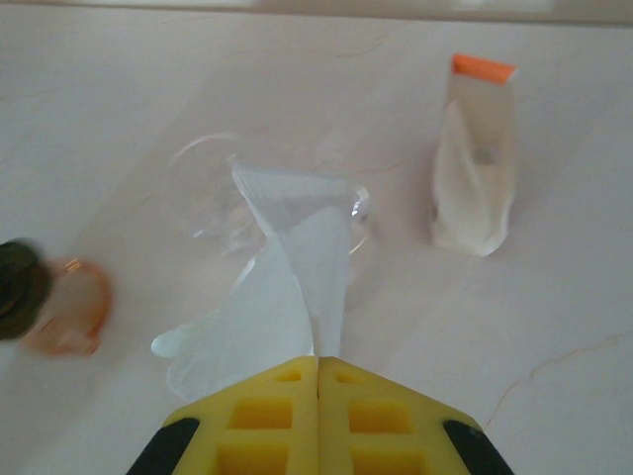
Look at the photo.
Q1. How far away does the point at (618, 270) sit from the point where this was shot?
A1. 14.8 in

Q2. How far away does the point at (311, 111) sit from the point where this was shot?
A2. 18.7 in

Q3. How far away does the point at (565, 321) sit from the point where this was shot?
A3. 14.4 in

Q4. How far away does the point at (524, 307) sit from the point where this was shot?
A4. 14.8 in

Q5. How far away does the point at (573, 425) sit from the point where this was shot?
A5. 13.3 in

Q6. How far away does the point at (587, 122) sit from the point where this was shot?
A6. 17.0 in

